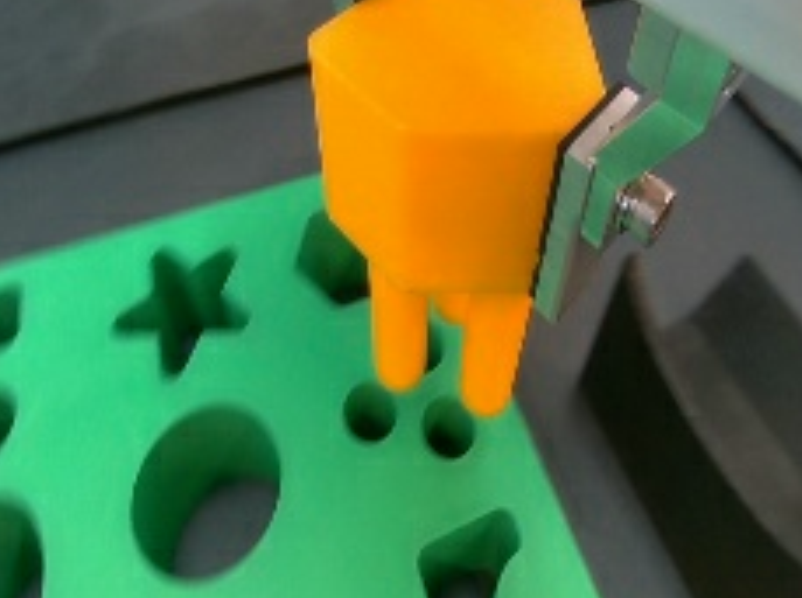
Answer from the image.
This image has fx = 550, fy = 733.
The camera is 24.0 cm above the work surface.
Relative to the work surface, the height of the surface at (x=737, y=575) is 3.4 cm.
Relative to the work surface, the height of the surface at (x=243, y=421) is 4.2 cm.
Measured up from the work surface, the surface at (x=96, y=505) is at 4.9 cm.
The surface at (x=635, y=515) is 0.0 cm above the work surface.
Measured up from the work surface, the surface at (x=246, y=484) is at 0.0 cm.
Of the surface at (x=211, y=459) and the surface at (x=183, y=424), the surface at (x=211, y=459) is lower.
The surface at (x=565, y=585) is 4.9 cm above the work surface.
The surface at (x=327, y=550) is 4.9 cm above the work surface.
